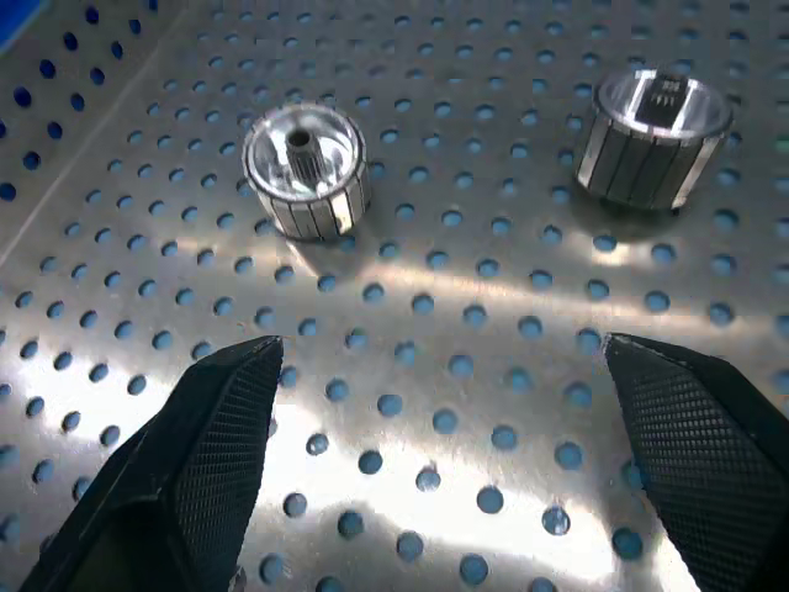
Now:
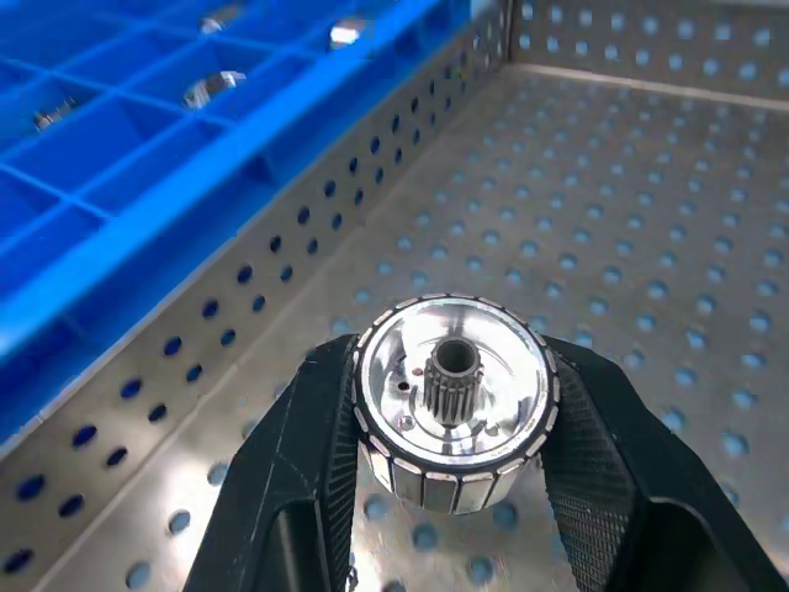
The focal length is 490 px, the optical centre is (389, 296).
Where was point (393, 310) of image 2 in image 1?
moved
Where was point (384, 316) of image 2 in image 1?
moved
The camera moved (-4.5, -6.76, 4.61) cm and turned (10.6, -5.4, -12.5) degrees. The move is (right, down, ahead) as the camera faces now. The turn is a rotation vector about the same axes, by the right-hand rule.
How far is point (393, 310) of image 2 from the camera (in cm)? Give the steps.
Same point in image 1: it moved, so can't triangulate
Depth ≈ 9.3 cm
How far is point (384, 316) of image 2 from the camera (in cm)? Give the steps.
Same point in image 1: it moved, so can't triangulate
Depth ≈ 9.2 cm
